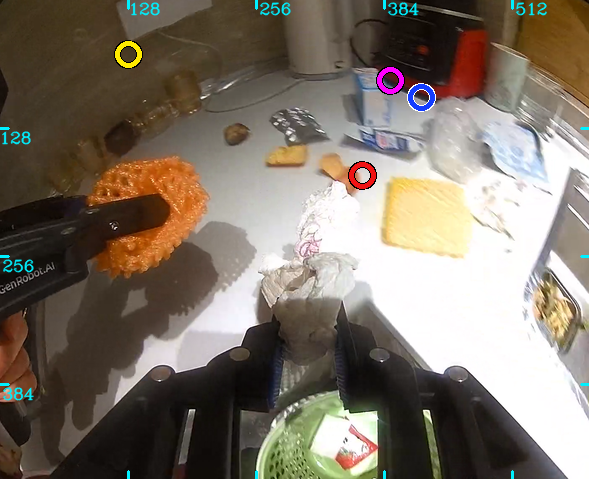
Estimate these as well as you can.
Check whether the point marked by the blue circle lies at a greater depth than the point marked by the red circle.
yep
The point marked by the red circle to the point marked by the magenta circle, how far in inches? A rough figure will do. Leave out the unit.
13
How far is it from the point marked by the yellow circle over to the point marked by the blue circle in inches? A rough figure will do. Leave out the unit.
24
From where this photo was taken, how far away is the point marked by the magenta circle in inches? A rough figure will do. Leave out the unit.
18
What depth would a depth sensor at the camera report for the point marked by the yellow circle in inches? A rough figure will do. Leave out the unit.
14
